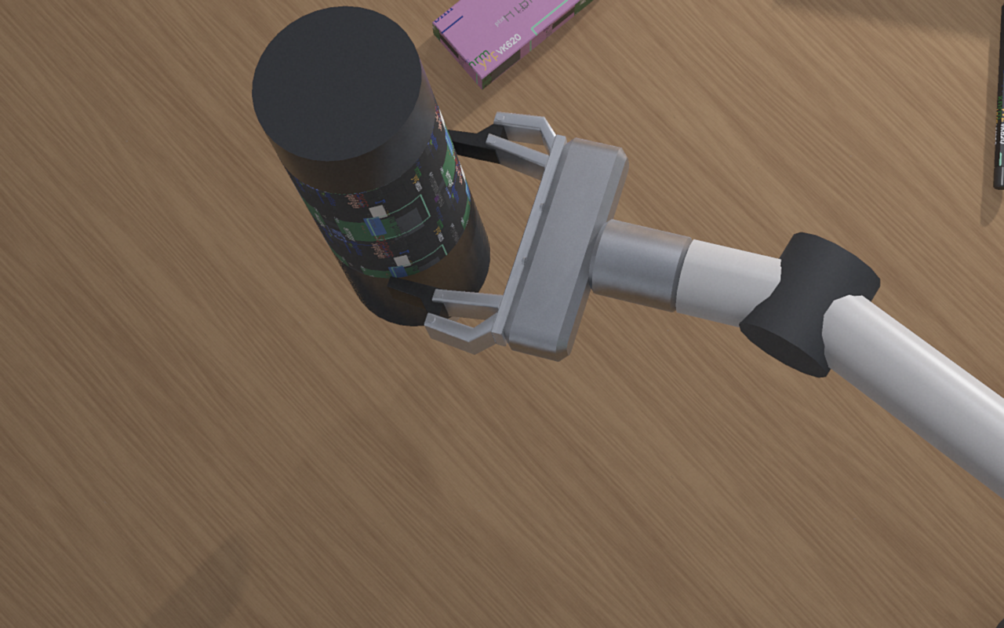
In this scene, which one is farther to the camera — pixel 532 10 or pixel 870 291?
pixel 532 10

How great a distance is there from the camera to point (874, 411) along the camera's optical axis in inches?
54.38

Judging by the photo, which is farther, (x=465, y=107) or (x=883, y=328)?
(x=465, y=107)

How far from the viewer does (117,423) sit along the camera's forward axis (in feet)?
4.532

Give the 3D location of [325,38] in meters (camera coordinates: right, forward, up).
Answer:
(-0.090, 1.065, 0.141)

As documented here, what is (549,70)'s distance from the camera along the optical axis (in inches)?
56.23

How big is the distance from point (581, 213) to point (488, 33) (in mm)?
281

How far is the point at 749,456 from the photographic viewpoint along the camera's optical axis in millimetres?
1376

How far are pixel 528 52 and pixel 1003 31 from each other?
0.325m

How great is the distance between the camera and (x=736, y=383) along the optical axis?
4.544ft

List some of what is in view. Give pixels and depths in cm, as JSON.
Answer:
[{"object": "bottle", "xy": [371, 156], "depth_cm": 104.3}]

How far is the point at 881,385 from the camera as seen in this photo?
1095 millimetres

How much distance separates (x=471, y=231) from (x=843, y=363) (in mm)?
232

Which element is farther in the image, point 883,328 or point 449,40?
point 449,40

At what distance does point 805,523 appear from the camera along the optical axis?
136.7cm

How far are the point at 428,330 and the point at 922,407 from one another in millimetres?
275

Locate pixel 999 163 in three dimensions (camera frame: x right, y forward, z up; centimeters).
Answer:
(33.5, 140.4, 10.1)

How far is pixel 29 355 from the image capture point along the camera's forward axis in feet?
4.561
